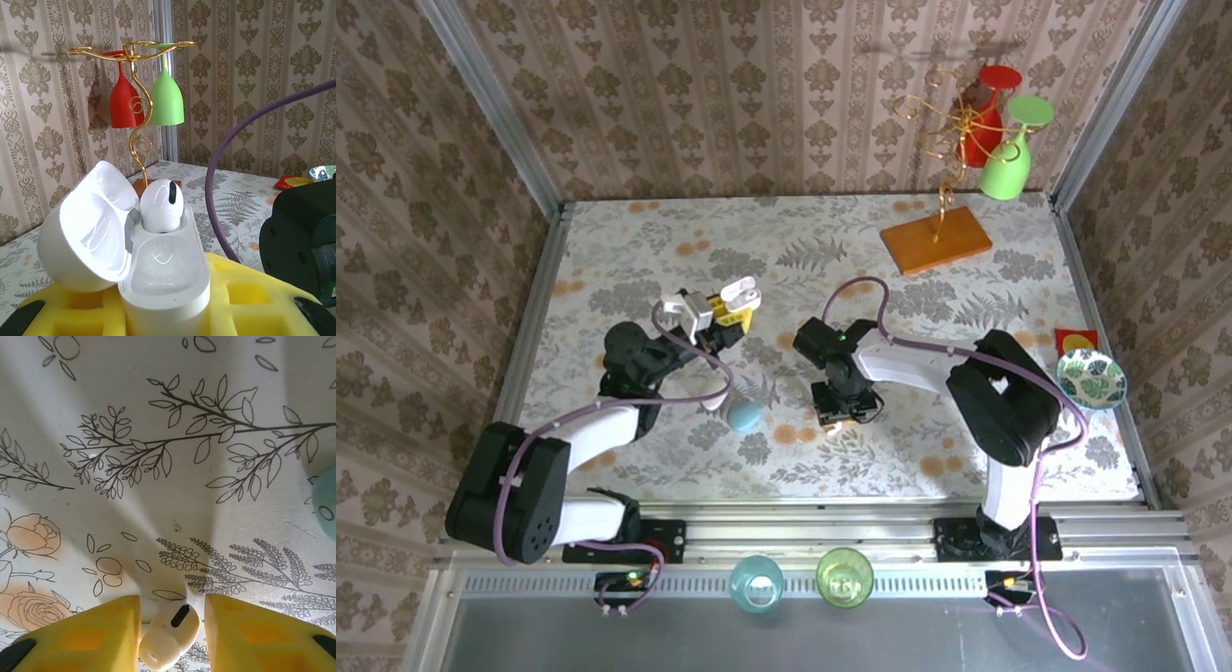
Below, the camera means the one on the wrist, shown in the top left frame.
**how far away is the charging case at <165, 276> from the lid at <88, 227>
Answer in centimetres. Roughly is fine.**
Around 2 centimetres.

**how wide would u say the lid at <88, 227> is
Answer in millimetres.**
Around 24 millimetres.

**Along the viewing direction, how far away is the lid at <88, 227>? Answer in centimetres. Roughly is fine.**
Around 7 centimetres.

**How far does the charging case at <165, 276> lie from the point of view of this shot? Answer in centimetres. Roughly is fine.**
Around 7 centimetres.

